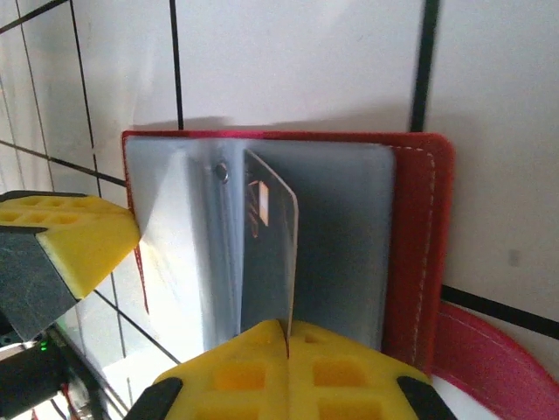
| closer one (pixel (304,45), pixel (148,158)) | pixel (304,45) |
| pixel (442,99) vs pixel (127,204) closest | pixel (442,99) |
| Distance (pixel (442,99), pixel (243,248)) (centimeters) | 7.6 |
| est. distance pixel (472,347) to pixel (148,158) (centimeters) | 13.6 |
| pixel (472,347) depth value (centimeters) | 8.2 |
